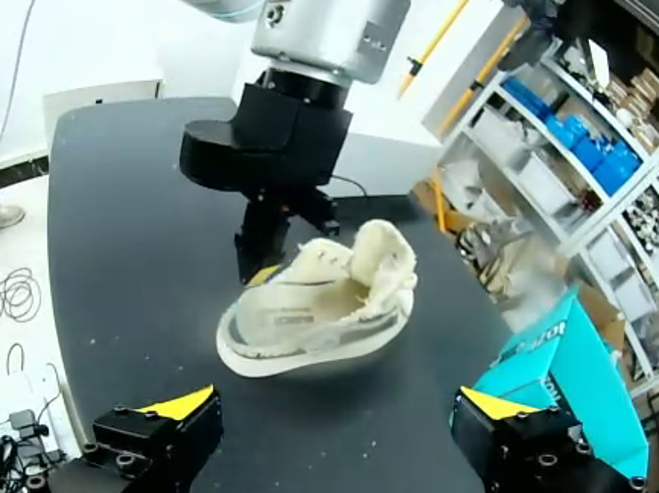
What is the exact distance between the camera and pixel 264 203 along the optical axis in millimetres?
253

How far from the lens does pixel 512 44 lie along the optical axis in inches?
58.83

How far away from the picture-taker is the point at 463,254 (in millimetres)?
1850

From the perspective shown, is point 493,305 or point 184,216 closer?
point 184,216

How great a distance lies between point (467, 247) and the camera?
1.838m

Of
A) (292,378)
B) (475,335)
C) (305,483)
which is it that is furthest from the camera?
(475,335)

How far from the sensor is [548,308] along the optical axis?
1.728m

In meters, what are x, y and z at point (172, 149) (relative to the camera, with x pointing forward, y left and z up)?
(0.485, 0.265, 0.170)

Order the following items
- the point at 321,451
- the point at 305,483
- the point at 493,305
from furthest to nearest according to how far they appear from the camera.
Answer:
the point at 493,305 → the point at 321,451 → the point at 305,483

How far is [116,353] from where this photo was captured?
25.9 centimetres

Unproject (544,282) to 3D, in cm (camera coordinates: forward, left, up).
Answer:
(170.7, -135.9, -19.2)

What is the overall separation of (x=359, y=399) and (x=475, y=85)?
2042mm

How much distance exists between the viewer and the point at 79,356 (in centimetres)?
23.7

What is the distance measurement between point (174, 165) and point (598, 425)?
0.908m

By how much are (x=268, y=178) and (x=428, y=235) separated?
0.493m

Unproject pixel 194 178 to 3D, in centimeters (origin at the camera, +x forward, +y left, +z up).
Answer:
(18.6, 8.4, 4.4)

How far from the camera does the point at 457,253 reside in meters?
0.642

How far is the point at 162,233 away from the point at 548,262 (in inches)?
81.37

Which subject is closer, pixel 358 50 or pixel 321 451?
pixel 358 50

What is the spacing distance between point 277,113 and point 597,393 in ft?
2.208

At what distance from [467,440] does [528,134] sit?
234.4 cm

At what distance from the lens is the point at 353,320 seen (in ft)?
1.004

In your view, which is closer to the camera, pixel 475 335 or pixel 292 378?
pixel 292 378
